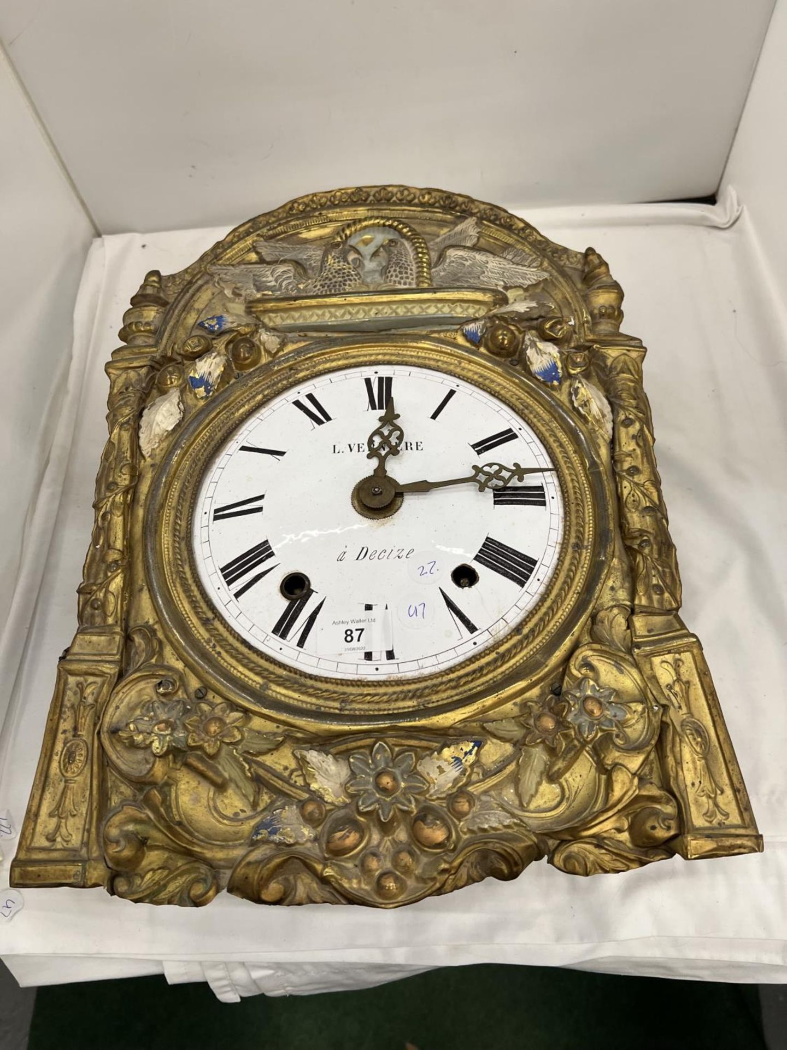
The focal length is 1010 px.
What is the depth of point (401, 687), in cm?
57.3
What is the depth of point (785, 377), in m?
0.765
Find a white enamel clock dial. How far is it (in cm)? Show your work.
Position in the image: (382, 562)
Edges: (193, 543), (562, 508)
Apparent size = sqrt((562 - 193)^2 + (543 - 508)^2) = 371 px
Real size: about 22.7 cm
Depth = focal length * real size / apparent size = 1010 * 22.7 / 371 = 61.8 cm
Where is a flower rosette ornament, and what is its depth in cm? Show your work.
Position in the image: (384, 780)
Edges: (348, 760), (422, 794)
Apparent size = sqrt((422 - 348)^2 + (794 - 760)^2) = 81 px
Real size: about 4.4 cm
Depth = focal length * real size / apparent size = 1010 * 4.4 / 81 = 54.9 cm
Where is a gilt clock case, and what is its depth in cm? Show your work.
Position in the image: (379, 579)
Edges: (321, 900), (442, 191)
Apparent size = sqrt((442 - 321)^2 + (900 - 191)^2) = 719 px
Real size: about 42.9 cm
Depth = focal length * real size / apparent size = 1010 * 42.9 / 719 = 60.3 cm
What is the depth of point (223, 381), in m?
0.689
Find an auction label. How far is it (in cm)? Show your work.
Position in the image: (354, 631)
Edges: (317, 640), (389, 624)
Apparent size = sqrt((389 - 317)^2 + (640 - 624)^2) = 74 px
Real size: about 4.3 cm
Depth = focal length * real size / apparent size = 1010 * 4.3 / 74 = 58.7 cm
